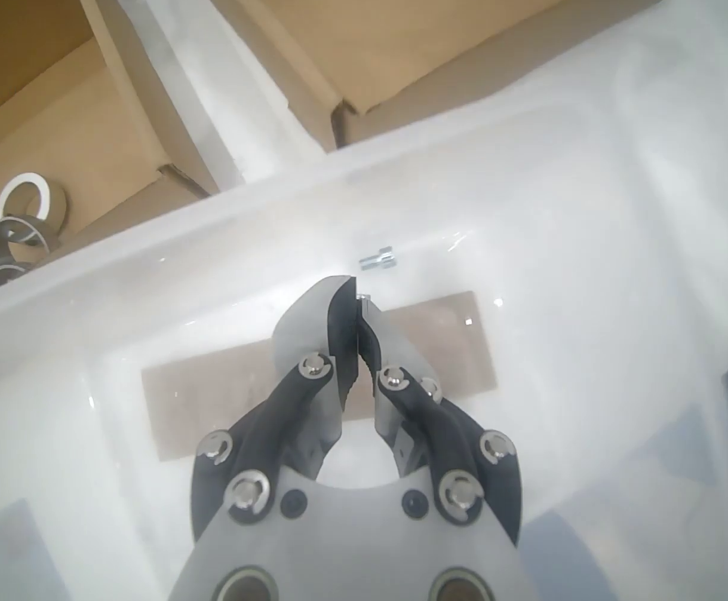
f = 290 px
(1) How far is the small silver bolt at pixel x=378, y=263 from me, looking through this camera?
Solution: Around 18.2 centimetres
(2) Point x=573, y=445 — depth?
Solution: Around 16.9 centimetres
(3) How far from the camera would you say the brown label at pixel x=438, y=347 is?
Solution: Around 17.5 centimetres
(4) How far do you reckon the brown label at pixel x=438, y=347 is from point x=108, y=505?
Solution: Around 23.7 centimetres
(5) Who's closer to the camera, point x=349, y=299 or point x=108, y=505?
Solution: Point x=349, y=299
